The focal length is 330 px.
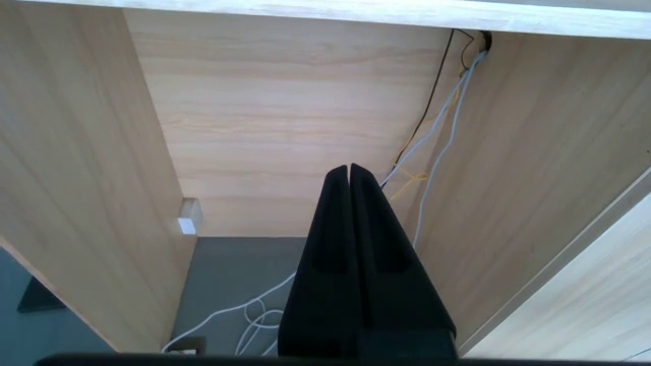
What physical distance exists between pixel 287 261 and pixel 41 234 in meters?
0.757

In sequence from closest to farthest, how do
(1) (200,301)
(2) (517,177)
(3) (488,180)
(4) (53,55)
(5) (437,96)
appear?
1. (4) (53,55)
2. (2) (517,177)
3. (3) (488,180)
4. (5) (437,96)
5. (1) (200,301)

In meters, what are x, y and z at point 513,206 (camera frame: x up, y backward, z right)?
(-0.023, -0.630, 0.341)

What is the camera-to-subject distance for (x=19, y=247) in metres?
0.463

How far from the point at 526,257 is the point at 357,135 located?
50.5 cm

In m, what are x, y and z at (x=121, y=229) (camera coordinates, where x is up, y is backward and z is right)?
(-0.073, -0.708, -0.437)

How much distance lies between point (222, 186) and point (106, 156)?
1.346 ft

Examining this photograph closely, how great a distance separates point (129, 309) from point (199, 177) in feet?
1.309

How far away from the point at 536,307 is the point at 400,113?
528 millimetres

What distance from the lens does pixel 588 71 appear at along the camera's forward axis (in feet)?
1.595

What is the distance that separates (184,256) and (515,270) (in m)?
0.922

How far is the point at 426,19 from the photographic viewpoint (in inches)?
9.49

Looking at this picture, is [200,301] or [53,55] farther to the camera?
[200,301]

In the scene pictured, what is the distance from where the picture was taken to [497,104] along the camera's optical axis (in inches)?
26.98

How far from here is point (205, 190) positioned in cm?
104.7

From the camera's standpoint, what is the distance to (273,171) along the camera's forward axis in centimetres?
100.8

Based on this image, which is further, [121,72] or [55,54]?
[121,72]

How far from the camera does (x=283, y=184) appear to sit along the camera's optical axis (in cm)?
104.9

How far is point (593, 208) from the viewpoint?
479 mm

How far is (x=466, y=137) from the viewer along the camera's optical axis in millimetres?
794

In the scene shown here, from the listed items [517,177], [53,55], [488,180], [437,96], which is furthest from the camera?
[437,96]

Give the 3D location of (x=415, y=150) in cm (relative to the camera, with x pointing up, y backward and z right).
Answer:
(12.2, -95.8, 24.4)

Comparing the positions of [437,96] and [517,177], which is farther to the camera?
[437,96]
